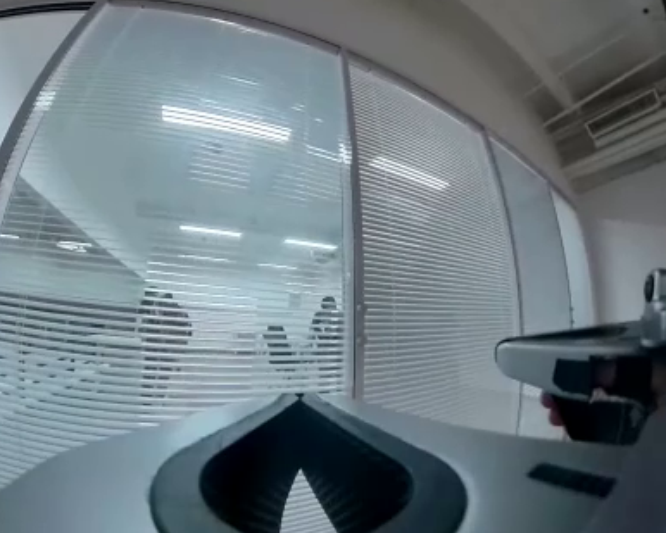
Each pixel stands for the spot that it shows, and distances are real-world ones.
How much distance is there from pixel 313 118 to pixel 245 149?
0.28 meters

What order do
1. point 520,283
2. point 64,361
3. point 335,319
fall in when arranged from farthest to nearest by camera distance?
point 520,283 > point 335,319 > point 64,361

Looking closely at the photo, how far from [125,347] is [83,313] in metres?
0.12

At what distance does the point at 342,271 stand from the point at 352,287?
0.05m

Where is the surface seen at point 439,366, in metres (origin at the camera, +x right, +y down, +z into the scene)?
(0.372, 0.341, 0.849)

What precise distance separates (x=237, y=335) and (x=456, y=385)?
2.613ft

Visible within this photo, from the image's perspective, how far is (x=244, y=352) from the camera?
0.57 metres

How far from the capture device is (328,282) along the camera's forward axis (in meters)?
0.71

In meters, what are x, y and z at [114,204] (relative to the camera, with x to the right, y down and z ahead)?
(-0.508, -0.154, 0.480)

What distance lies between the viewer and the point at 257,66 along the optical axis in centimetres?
74.8

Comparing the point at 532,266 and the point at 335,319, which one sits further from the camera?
the point at 532,266

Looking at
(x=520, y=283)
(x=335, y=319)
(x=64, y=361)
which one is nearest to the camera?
(x=64, y=361)

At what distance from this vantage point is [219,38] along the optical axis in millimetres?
704

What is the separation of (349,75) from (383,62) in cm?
28.1

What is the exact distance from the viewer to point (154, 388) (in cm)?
45.4

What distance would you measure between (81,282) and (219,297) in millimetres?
325

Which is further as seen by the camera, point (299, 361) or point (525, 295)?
point (525, 295)

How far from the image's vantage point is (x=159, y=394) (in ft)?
1.50

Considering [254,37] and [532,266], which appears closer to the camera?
[254,37]

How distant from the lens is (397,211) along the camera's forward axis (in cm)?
88.3

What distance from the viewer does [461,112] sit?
4.229ft

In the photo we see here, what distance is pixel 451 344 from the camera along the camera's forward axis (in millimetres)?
895

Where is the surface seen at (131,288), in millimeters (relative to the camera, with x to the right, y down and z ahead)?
(-442, 48, 473)
